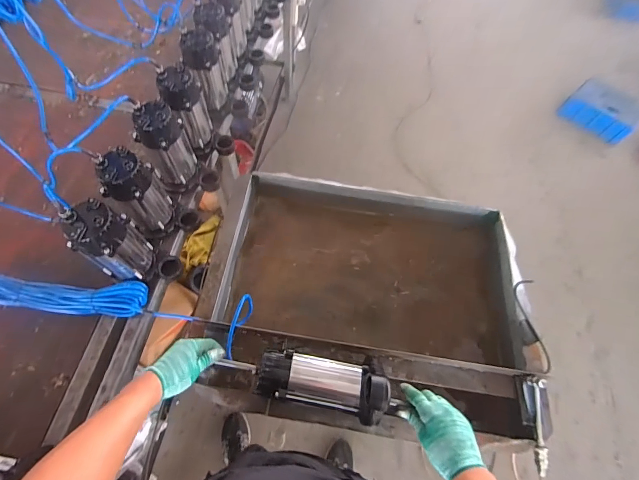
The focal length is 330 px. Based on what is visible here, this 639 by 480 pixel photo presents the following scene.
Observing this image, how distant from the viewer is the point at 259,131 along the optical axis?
1892 mm

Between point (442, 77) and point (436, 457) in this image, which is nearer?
point (436, 457)

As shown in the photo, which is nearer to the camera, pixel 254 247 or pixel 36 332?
pixel 36 332

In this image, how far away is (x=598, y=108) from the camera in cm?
201.9

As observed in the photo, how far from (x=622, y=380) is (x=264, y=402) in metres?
1.643

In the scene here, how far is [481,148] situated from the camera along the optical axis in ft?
6.639

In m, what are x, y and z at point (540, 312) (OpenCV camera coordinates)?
(1.077, 0.353, 1.722)

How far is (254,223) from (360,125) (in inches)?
53.58

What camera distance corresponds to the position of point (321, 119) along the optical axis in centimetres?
202.6

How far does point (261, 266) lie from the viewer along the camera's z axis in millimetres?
937

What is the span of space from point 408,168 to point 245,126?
987mm

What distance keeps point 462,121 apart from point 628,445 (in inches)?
68.20

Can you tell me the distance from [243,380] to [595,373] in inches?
61.48

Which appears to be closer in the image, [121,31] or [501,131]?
[121,31]

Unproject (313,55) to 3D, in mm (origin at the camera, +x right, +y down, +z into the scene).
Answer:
(-46, -1294, 2298)

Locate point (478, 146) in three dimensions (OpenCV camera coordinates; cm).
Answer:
(93.9, -55.7, 202.8)

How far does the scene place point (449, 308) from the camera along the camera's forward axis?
37.89 inches

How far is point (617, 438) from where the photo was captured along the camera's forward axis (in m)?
1.425

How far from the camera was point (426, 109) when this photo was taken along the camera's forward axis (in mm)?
2179

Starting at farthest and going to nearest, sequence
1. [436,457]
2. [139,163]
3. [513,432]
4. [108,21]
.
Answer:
1. [108,21]
2. [513,432]
3. [139,163]
4. [436,457]

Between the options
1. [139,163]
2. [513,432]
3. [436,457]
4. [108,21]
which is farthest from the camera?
[108,21]

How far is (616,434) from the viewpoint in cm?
143.2

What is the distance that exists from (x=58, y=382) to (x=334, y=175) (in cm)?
158.9
